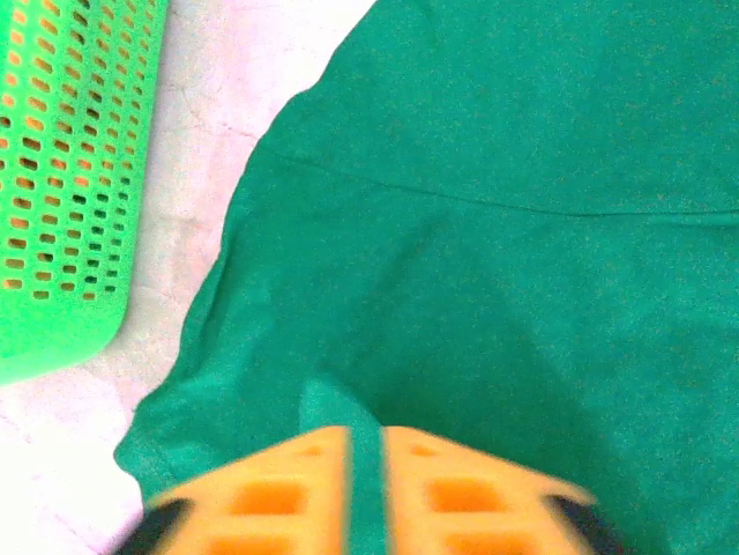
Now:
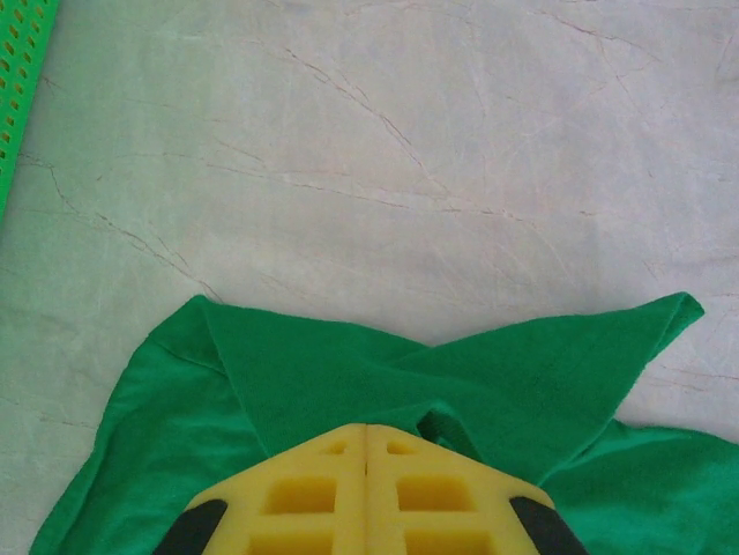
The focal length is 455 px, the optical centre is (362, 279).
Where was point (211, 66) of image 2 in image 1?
out of view
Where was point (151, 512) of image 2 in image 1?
[276, 388]
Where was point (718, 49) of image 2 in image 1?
out of view
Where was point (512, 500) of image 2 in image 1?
on the gripper
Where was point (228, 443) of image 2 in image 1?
[342, 322]
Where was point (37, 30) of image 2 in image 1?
out of view
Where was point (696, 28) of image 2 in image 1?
out of view
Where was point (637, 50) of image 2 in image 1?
out of view
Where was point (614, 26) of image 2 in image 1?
out of view
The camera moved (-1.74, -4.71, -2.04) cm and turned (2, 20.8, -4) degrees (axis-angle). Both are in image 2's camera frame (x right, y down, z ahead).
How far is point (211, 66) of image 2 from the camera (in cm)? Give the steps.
Match in image 1: out of view, so can't triangulate
Depth by eye ~ 21.5 cm
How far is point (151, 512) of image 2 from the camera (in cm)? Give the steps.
Match in image 1: (276, 388)
Lens distortion: small
With the camera's turn undone = (276, 388) rotated by (-2, -20.8, 4) degrees = (71, 410)
Shift in y = 410 - 512 = -102 px
Pixels from centre = 410 - 279 = 131 px
Depth = (focal length * move down - pixels from centre * move ahead) / shift = (455 * (-4.71) - 131 * (-2.04)) / (-102) = (-2143.05 - (-267.24)) / (-102) = -1875.81 / (-102) = 18.4 cm
